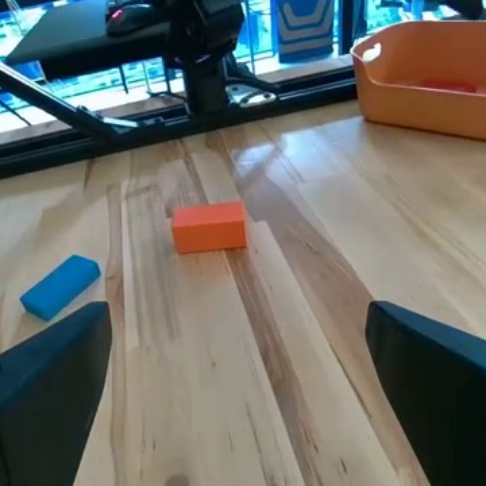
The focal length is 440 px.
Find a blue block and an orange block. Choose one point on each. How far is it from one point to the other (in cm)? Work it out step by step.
Blue block: at (51, 294), depth: about 34.2 cm
Orange block: at (208, 227), depth: about 36.1 cm
Gap across the image: about 13.3 cm
Depth gap = 36.1 - 34.2 = 1.9 cm
Straight-line distance = sqrt(gap across the image^2 + depth gap^2) = sqrt(13.3^2 + 1.9^2) = 13.4 cm
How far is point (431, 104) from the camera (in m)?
0.450
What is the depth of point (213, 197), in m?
0.440
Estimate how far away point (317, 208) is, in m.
0.398
